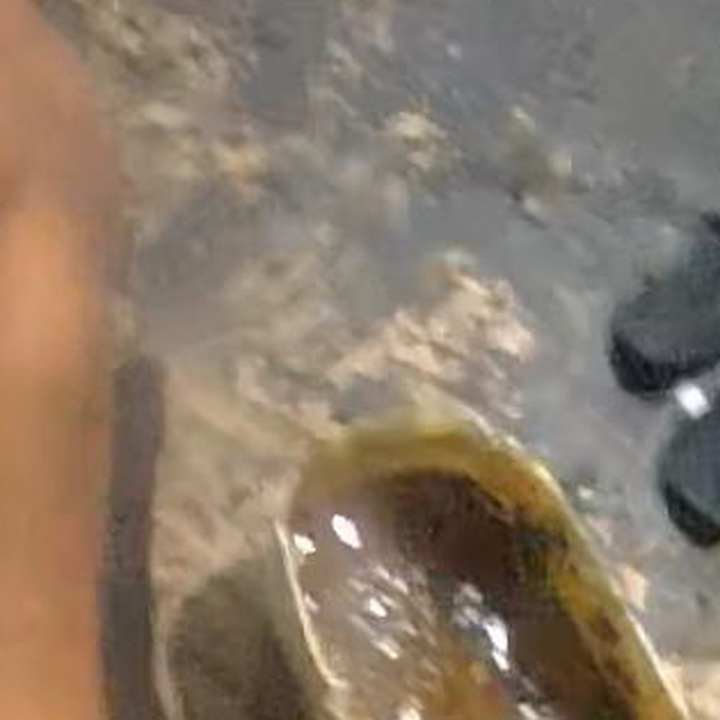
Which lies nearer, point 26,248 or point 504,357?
point 26,248

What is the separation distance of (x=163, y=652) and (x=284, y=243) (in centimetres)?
22.1

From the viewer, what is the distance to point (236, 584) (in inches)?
24.19

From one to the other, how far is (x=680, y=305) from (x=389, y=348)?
0.153 meters

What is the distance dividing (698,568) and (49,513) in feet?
1.050

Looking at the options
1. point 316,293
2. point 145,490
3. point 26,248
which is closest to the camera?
point 26,248

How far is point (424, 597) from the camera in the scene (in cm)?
58.1

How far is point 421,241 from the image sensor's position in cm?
69.8

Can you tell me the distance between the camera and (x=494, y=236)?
69.8 centimetres

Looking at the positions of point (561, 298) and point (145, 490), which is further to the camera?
point (561, 298)

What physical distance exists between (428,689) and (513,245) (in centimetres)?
24.8

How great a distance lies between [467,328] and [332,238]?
0.085 m

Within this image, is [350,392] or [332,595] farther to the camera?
[350,392]

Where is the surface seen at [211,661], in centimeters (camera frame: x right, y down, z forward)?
(-7.0, 14.1, 60.5)

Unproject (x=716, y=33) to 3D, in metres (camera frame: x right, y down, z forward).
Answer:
(0.198, -0.179, 0.751)

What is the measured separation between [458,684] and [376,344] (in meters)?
0.186

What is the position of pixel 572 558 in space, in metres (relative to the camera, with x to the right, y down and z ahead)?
(0.088, 0.082, 0.537)

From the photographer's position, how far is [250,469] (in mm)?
639

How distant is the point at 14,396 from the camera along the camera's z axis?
1.724 ft

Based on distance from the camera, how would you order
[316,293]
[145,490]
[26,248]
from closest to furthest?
[26,248] → [145,490] → [316,293]

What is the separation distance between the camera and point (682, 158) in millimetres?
711

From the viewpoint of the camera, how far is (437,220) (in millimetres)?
699

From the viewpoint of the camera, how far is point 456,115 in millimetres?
719
